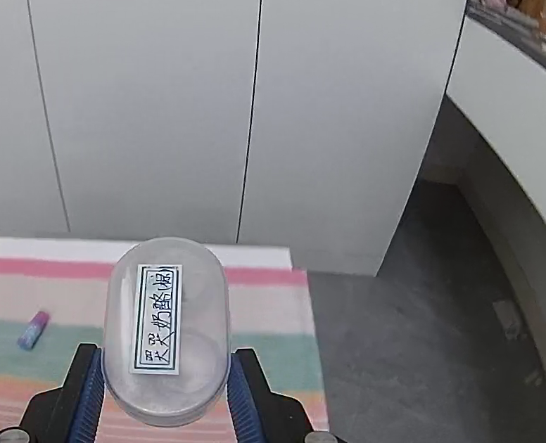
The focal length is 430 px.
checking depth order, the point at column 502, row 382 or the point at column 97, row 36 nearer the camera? the point at column 97, row 36
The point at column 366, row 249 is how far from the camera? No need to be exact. ~1.22 m
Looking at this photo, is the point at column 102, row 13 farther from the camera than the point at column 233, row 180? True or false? false
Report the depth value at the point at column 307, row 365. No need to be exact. ~0.51 m
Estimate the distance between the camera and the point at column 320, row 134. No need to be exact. ~0.97 m
